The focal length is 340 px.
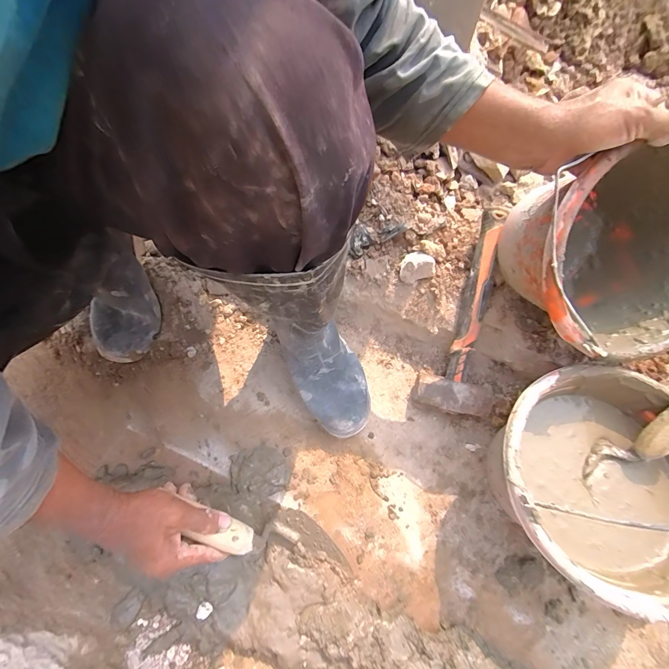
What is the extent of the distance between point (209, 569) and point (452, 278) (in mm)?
523

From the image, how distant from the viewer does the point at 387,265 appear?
54.0cm

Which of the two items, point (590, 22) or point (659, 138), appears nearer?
point (659, 138)

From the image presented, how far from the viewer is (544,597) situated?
43.4cm

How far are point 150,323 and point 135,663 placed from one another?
436 mm

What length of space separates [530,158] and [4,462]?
0.50 metres

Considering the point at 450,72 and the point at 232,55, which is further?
the point at 450,72

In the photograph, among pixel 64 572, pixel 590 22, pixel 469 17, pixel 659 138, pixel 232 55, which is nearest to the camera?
pixel 232 55

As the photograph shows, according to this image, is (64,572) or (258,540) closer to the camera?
(258,540)

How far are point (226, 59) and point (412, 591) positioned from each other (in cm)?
55.3

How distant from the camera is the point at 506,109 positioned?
0.30 metres

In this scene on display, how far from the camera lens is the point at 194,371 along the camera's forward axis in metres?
0.56

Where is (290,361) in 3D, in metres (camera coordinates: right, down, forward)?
(-0.067, 0.041, 0.516)

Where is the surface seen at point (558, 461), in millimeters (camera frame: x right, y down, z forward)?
(268, 152, 404)

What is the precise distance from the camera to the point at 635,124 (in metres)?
0.28

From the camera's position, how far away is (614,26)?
2.382ft

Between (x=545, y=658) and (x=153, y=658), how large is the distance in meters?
0.47

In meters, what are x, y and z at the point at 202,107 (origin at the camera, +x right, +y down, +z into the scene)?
(-0.050, -0.087, 0.130)

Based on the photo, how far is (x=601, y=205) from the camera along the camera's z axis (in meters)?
0.45

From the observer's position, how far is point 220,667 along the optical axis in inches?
15.88

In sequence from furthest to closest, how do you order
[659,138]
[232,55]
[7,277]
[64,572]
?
[64,572]
[7,277]
[659,138]
[232,55]

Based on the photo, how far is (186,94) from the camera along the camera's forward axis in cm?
12.6

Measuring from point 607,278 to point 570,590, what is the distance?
41.7 centimetres
